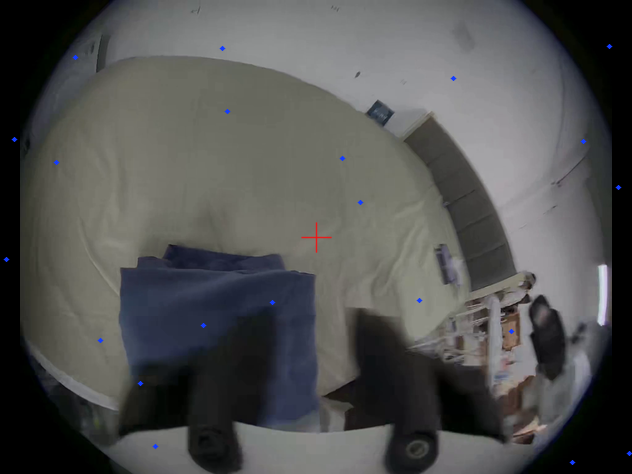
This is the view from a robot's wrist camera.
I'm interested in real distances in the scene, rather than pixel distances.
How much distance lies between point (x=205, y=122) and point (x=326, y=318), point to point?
40.7cm
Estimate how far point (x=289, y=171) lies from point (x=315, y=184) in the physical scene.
5.5cm
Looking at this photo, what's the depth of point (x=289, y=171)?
30.5cm
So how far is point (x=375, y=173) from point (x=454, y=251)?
54.5cm
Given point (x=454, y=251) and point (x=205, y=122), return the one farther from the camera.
point (x=454, y=251)
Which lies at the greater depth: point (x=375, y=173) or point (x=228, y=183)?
point (x=375, y=173)
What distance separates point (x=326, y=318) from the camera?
23.0cm
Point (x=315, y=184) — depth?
32.7cm
